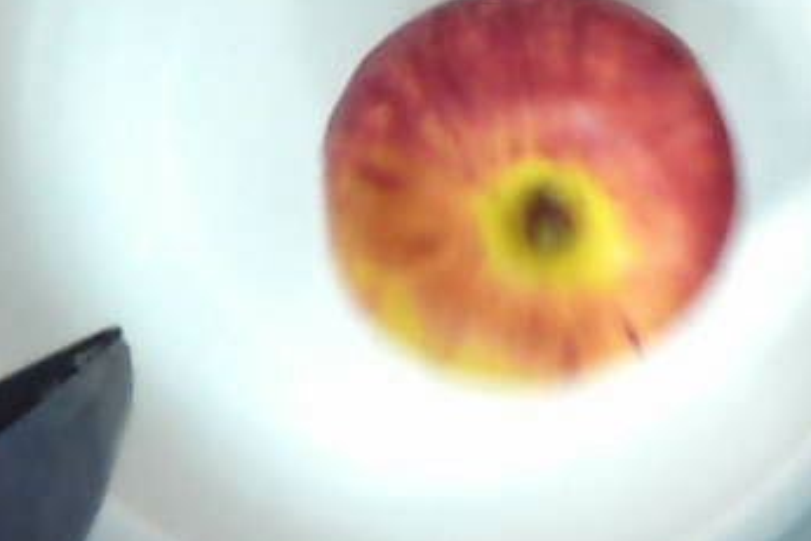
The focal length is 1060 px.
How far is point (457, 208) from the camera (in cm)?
15.5
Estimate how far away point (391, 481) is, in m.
0.225
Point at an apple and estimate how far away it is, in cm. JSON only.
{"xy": [530, 168], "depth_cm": 15.5}
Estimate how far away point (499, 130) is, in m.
0.153
